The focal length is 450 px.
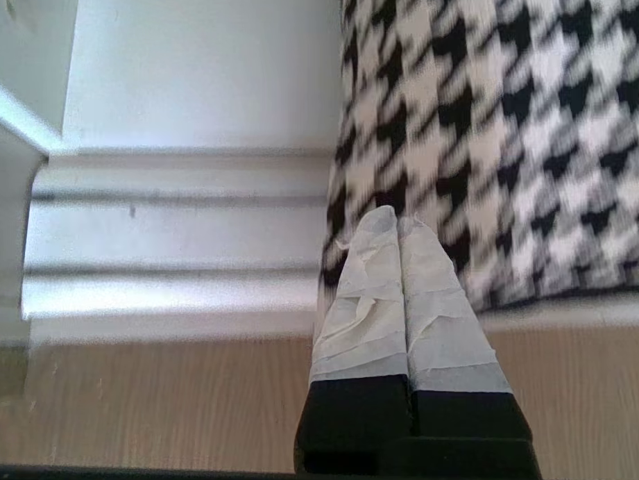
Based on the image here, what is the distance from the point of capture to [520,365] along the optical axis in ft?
1.01

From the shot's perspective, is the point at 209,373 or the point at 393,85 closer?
the point at 393,85

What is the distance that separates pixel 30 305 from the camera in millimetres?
241

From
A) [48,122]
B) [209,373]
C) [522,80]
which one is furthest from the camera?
[209,373]

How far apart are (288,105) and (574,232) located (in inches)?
6.80

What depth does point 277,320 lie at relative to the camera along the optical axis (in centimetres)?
28.0

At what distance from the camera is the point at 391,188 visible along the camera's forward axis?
0.492 ft

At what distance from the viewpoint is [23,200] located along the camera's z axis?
24.0 centimetres

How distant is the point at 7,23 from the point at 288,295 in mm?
177

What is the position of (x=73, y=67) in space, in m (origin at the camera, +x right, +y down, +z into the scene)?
(-0.131, -0.092, 0.250)

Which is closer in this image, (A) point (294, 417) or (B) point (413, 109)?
(B) point (413, 109)

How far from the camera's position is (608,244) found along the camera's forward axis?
16.2 centimetres

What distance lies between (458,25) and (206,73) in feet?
0.56

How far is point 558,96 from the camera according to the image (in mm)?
141

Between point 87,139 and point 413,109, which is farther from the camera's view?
point 87,139

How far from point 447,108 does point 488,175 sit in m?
0.03

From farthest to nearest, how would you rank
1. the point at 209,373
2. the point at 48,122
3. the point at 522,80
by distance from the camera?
1. the point at 209,373
2. the point at 48,122
3. the point at 522,80

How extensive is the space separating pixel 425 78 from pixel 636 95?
71mm

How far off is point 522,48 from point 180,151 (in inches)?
7.46

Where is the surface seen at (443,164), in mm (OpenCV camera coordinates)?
(40, -24, 144)

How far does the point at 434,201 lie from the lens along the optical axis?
146 mm

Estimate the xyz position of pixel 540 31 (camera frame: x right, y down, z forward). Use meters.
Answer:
(0.070, -0.066, 0.139)

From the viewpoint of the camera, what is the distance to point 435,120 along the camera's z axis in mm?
144
